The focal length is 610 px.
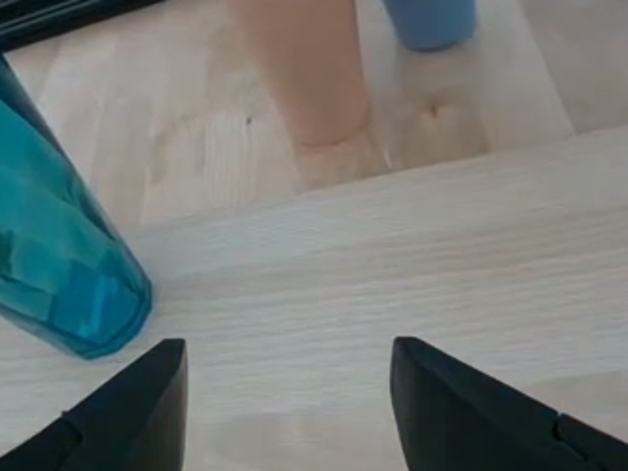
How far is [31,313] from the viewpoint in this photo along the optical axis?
261 mm

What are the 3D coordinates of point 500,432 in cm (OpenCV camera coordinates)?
(2.1, 2.3, 7.3)

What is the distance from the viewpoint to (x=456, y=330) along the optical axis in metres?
0.278

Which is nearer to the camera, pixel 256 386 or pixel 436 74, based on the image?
pixel 256 386

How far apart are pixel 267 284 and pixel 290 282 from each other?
0.012 m

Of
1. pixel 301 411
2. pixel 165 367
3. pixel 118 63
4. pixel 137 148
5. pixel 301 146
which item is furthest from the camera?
pixel 118 63

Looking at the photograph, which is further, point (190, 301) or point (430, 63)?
point (430, 63)

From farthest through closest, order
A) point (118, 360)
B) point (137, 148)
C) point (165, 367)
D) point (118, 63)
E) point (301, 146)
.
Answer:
point (118, 63), point (137, 148), point (301, 146), point (118, 360), point (165, 367)

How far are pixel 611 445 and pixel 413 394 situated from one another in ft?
0.103

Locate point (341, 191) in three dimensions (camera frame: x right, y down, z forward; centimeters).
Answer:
(1.3, -2.3, 33.9)

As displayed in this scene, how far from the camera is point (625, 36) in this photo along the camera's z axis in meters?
0.414

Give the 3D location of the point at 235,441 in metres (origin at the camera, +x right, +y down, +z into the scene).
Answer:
(-0.036, 0.093, 0.269)

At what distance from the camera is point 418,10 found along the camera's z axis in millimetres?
416

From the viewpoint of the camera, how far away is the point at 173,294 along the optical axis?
32.5 cm

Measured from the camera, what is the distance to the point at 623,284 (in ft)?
0.899

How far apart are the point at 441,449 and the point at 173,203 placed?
362mm

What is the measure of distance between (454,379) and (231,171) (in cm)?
35.6

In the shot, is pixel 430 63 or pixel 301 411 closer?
pixel 301 411

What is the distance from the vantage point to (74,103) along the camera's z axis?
1.730ft

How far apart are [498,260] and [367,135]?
6.06 inches

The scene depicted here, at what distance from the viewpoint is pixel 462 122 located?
0.404m

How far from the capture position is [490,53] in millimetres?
434

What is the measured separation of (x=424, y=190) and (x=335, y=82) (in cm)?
9.8
